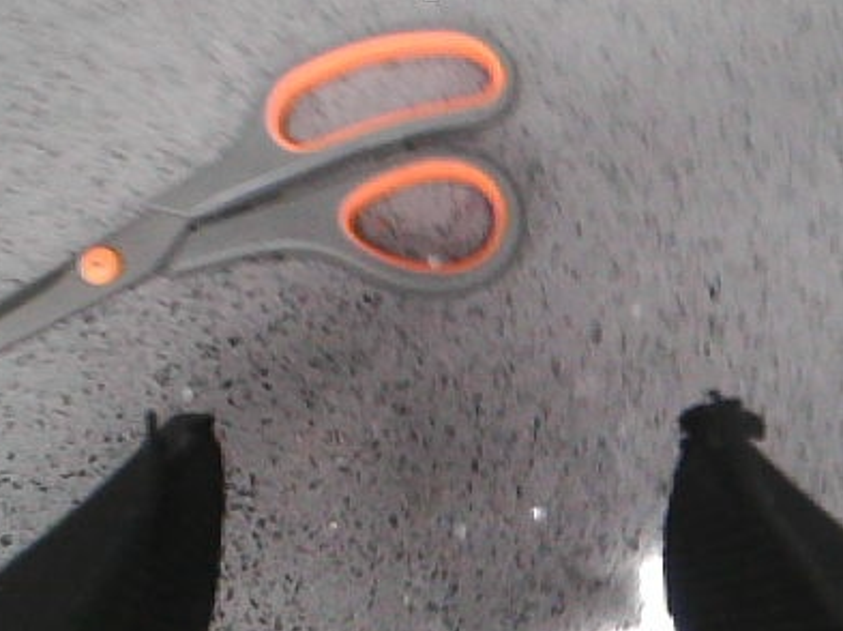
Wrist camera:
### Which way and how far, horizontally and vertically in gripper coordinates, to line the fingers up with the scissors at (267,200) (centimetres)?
left: 4.6 cm and down: 2.9 cm

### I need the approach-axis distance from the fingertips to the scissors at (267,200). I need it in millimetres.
167 mm

